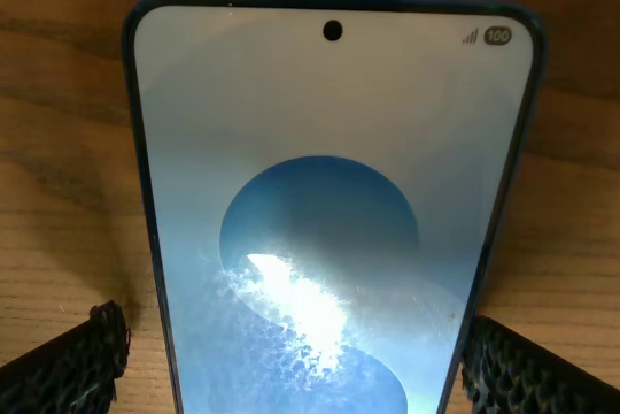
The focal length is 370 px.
What about the phone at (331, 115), within 90 millimetres of the jaw tips?
=> yep
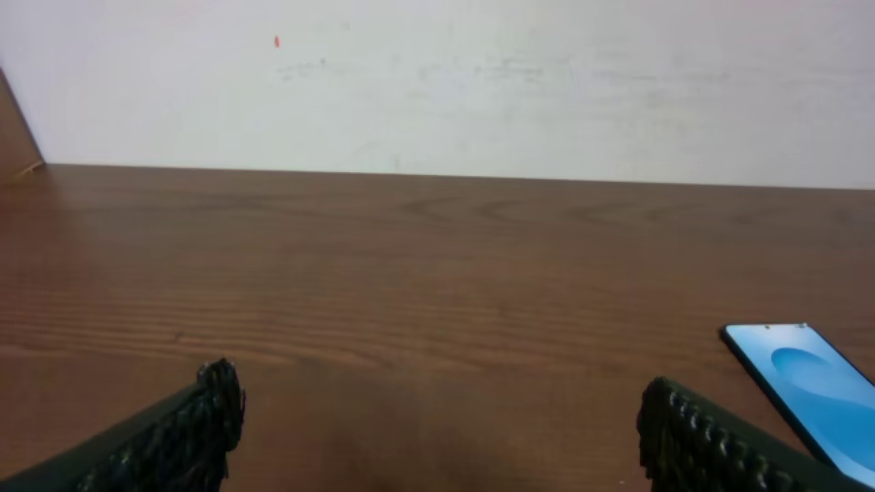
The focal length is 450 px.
What about the phone, within 460 millimetres of the jaw tips?
=> yep
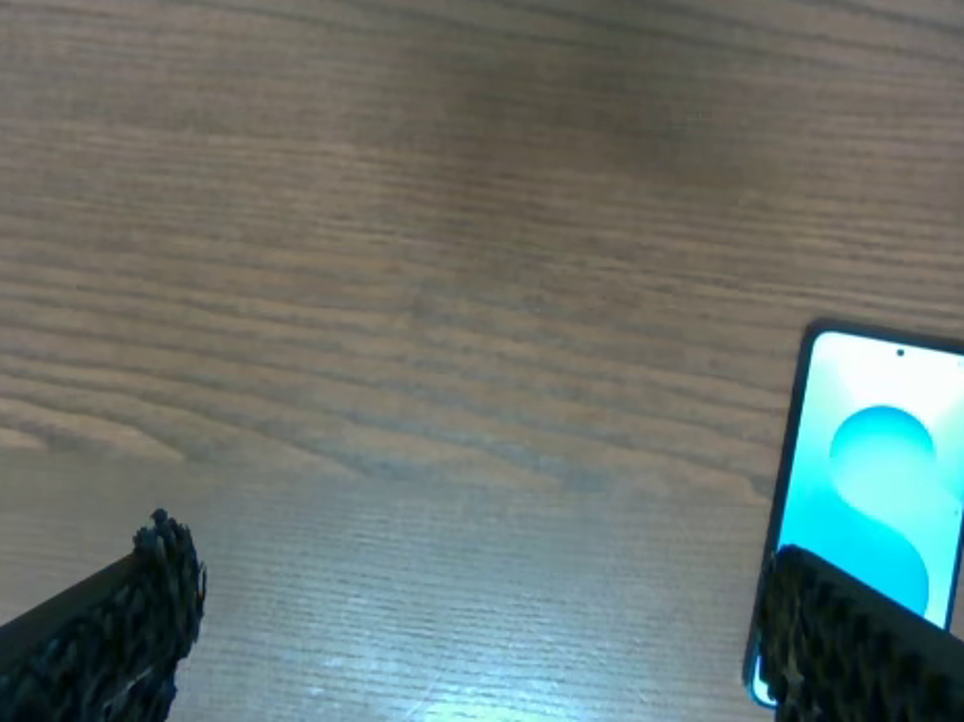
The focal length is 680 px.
What about the phone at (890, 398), within 620 millimetres of the jaw tips?
=> yep
